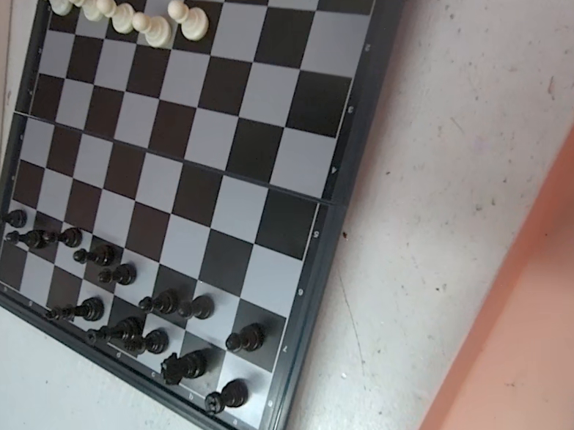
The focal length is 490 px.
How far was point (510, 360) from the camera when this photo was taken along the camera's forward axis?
0.215m

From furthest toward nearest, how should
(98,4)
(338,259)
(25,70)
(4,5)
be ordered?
(4,5)
(25,70)
(98,4)
(338,259)

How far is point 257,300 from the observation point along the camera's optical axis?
9.67 inches

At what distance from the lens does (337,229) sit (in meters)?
0.230

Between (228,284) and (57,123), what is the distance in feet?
0.535

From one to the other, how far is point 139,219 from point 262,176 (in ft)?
0.271

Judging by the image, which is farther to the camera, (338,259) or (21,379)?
(21,379)

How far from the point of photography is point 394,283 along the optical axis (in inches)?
9.44

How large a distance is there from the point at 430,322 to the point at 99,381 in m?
0.214

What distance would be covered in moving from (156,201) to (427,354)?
0.162 m

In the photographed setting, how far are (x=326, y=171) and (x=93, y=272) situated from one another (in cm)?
15.8

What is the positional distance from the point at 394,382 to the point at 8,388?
0.286 meters

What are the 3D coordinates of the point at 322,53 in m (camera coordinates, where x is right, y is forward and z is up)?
(0.016, 0.242, 0.072)

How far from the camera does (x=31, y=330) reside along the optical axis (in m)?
0.342

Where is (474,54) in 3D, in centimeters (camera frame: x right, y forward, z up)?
(8.4, 23.4, 6.7)

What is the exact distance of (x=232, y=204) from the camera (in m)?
0.256

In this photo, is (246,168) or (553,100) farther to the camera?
(246,168)

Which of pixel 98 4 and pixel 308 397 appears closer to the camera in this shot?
pixel 308 397

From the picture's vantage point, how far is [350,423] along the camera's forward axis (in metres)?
0.243

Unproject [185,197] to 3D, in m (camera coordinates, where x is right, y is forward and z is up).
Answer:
(-0.057, 0.268, 0.008)

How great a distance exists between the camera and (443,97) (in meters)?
0.237

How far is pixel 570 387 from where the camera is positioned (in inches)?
8.08

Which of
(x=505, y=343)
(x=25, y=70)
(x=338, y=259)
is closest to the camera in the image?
(x=505, y=343)
